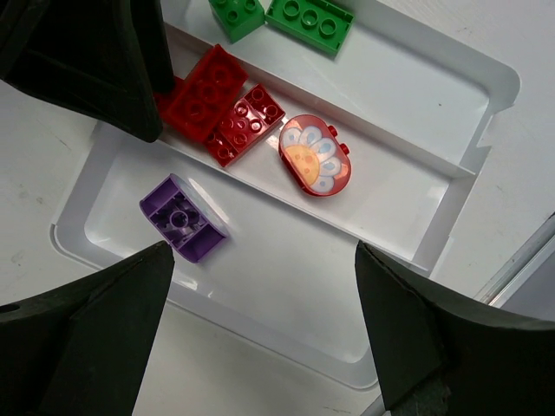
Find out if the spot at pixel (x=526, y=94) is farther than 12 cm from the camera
Yes.
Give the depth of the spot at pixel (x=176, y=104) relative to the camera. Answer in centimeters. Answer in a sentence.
The spot at pixel (x=176, y=104) lies at roughly 24.3 cm from the camera.
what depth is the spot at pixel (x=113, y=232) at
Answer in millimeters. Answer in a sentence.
The depth of the spot at pixel (x=113, y=232) is 280 mm.
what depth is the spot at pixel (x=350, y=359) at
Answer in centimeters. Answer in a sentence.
In this image, the depth of the spot at pixel (x=350, y=359) is roughly 28.5 cm.
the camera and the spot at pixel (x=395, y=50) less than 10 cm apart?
No.
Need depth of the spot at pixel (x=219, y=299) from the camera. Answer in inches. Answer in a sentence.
The spot at pixel (x=219, y=299) has a depth from the camera of 11.1 in.
